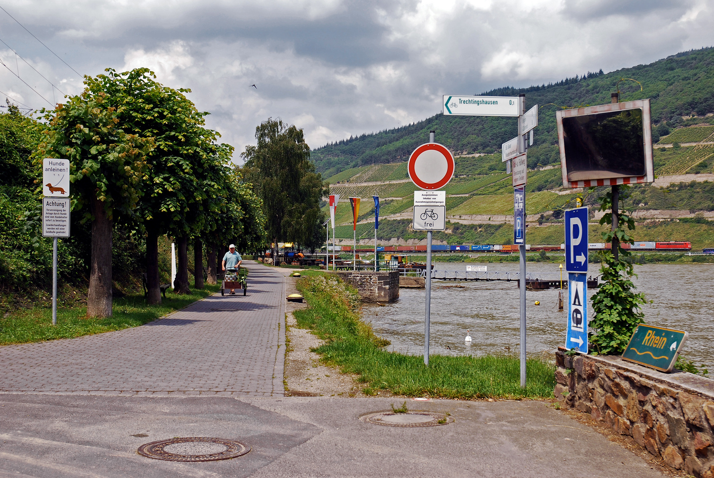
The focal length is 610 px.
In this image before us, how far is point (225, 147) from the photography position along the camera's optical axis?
19.9 meters

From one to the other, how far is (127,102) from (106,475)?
1444 centimetres

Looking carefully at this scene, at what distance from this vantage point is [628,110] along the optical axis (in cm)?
646

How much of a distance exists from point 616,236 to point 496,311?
34.6 metres

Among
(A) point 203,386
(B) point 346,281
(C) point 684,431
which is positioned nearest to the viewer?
(C) point 684,431

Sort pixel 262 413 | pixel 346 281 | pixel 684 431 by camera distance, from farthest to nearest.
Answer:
pixel 346 281 → pixel 262 413 → pixel 684 431

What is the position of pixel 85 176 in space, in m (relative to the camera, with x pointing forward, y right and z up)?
(13.95, -6.19, 1.43)

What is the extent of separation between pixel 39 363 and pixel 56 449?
440 cm

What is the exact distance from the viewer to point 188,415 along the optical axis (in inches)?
243

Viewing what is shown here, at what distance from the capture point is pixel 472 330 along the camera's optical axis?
1135 inches

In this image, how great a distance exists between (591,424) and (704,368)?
7.02 ft

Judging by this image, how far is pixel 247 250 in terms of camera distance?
45498 mm

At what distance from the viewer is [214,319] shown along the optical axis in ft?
51.6

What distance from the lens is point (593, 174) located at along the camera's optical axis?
6721 millimetres

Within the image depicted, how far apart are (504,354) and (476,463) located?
12.2m

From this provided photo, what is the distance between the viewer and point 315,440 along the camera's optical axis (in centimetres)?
533

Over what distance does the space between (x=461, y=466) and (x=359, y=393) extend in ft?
9.68

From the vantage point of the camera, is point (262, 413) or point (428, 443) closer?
point (428, 443)

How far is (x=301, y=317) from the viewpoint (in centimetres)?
1638

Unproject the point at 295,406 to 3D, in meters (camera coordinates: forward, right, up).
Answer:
(6.62, -0.66, -1.82)

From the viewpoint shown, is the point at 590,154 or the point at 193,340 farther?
the point at 193,340

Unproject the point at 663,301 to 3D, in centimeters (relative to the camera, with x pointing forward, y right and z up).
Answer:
(4505, 2278, -467)

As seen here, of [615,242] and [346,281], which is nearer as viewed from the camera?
[615,242]
